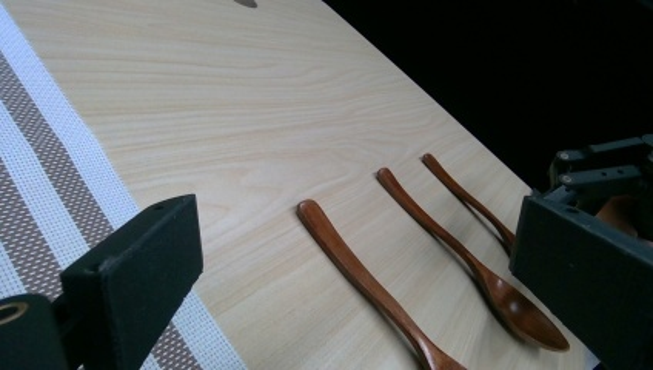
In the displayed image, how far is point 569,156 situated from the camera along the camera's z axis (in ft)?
0.73

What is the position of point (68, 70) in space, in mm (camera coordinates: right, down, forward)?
(-150, -67, 193)

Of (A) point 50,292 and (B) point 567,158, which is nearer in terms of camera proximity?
(A) point 50,292

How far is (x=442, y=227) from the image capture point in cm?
28.7

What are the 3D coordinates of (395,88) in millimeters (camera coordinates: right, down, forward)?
(102, -139, 484)

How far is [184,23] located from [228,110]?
0.12 metres

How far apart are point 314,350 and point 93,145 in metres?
0.15

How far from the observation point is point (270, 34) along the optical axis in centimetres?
38.5

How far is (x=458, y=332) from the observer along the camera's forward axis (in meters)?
0.21

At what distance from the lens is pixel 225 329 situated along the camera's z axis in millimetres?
141

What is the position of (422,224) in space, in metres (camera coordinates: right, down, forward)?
(0.079, 0.032, 0.268)

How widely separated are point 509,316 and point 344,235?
0.13 meters

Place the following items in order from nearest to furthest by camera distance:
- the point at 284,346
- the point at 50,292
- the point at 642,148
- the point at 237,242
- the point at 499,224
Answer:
the point at 50,292, the point at 284,346, the point at 237,242, the point at 642,148, the point at 499,224

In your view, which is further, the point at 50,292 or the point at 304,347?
the point at 304,347

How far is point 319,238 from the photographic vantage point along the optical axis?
199mm

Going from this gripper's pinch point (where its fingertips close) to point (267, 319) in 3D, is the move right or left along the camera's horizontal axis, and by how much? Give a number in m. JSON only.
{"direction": "left", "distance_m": 0.037}

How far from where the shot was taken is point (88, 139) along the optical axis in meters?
0.17

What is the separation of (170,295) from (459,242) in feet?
0.77

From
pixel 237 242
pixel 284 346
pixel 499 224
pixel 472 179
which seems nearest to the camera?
pixel 284 346

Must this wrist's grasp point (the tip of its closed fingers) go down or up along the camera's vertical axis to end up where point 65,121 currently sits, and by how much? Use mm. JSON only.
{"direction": "up", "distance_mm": 39}

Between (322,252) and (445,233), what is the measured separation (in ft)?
0.38

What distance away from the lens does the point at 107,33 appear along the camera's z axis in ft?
0.77

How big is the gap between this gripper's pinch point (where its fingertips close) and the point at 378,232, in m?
0.13

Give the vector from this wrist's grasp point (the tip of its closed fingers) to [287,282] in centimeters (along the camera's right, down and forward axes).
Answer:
(-3.0, 4.4, 5.9)

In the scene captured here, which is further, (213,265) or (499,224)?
(499,224)

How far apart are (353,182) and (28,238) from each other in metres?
0.20

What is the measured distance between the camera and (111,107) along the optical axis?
0.19m
